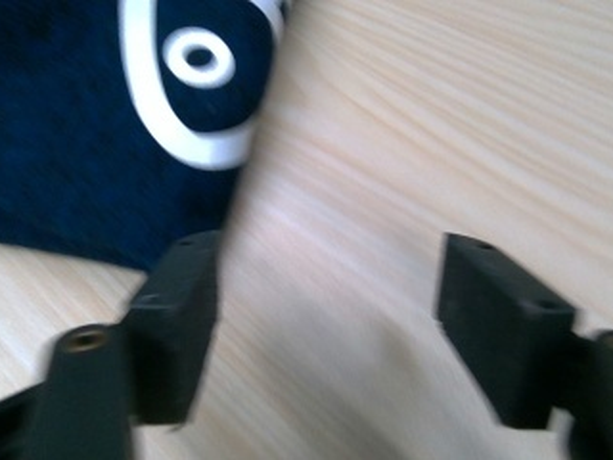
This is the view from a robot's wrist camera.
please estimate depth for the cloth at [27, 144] 13.2 centimetres
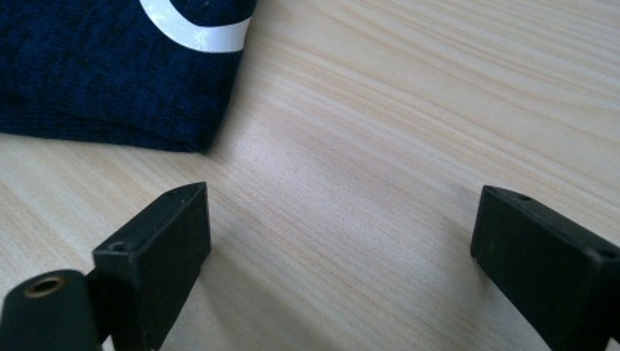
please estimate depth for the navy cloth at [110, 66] 12.3 centimetres
